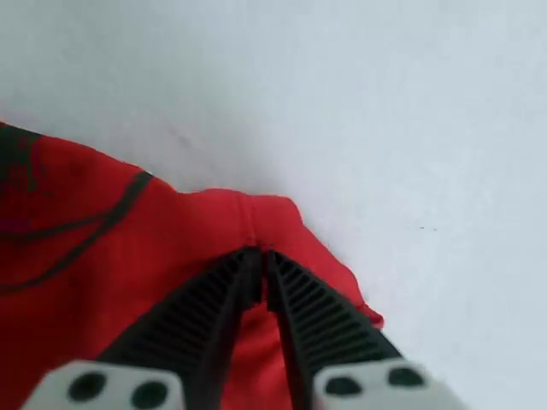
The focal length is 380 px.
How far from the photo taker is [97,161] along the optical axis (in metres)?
0.13

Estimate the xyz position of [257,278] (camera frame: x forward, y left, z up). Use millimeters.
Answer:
(127, 8, -24)

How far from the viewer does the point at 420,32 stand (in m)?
0.14

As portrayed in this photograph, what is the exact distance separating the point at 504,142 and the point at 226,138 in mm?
103

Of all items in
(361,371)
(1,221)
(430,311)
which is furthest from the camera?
(430,311)

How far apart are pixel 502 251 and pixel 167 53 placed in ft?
0.48

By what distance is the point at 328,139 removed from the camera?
0.14 m

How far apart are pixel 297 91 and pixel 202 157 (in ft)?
0.14

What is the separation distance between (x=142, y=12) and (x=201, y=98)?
34mm

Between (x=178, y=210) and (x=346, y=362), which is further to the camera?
(x=178, y=210)

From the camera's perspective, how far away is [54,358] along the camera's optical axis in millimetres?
133

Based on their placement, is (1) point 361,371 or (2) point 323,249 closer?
(1) point 361,371

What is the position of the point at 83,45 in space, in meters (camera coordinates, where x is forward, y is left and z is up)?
(0.132, 0.068, 0.054)

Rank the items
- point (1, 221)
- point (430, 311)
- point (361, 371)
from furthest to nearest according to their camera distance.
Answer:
point (430, 311) > point (1, 221) > point (361, 371)

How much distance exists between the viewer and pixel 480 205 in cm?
14.8

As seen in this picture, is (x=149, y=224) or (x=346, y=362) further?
(x=149, y=224)

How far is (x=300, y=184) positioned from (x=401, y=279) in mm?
55

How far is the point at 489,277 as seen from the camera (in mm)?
153

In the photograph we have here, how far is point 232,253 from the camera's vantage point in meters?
0.13

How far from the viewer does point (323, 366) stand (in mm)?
82

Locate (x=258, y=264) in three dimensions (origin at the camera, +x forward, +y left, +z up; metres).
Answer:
(0.128, 0.008, -0.020)

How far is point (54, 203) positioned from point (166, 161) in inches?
1.52

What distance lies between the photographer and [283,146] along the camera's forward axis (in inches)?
5.51
